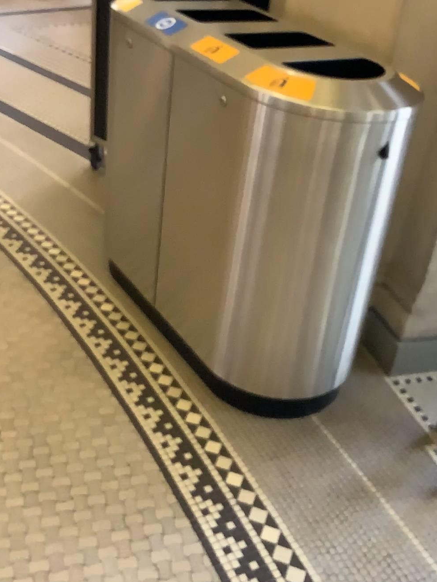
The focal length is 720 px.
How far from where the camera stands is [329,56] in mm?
2001

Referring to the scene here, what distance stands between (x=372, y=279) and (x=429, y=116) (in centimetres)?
61

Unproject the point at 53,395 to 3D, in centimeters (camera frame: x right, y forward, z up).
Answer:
(-49, 218, -31)

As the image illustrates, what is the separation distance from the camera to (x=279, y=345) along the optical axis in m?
2.02

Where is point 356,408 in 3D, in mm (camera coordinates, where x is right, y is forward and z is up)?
(440, 2291, -375)

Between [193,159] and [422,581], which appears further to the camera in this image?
[193,159]

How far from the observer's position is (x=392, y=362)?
7.94ft

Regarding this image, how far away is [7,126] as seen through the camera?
12.7 ft

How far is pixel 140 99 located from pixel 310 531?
4.38 feet

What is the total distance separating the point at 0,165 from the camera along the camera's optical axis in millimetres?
3457

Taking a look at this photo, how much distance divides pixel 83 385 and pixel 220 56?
3.49 ft

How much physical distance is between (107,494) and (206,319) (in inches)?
22.4

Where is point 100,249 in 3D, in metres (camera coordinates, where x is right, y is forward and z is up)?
(-0.48, 2.91, 0.17)

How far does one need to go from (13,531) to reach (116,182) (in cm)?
114

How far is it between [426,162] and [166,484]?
49.7 inches

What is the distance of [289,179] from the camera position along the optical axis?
1.76m

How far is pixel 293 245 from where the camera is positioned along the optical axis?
1845 mm

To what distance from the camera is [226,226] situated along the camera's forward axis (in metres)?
1.92

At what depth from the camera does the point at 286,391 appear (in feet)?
6.96
